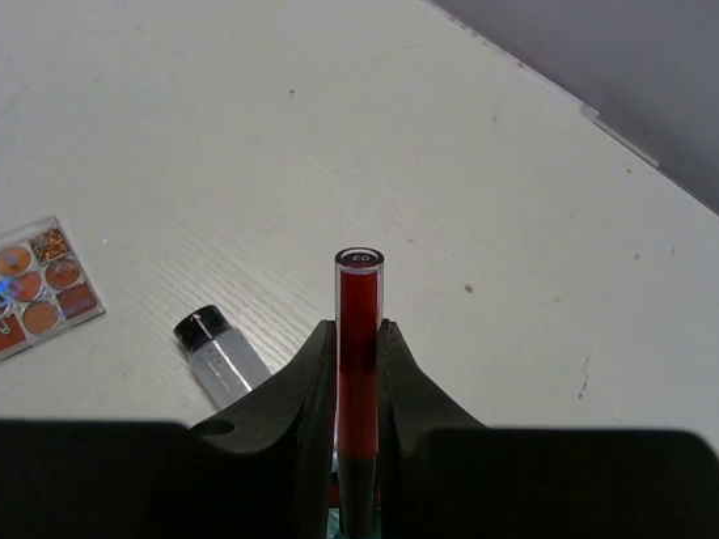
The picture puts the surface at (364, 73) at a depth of 17in.
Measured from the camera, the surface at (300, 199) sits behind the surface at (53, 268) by 2in.
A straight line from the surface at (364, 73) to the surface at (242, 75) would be 4in long.
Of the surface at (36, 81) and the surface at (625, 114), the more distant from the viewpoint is the surface at (625, 114).
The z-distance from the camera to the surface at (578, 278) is 16in.
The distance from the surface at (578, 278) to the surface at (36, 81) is 17in.
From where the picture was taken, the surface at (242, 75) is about 16in away.
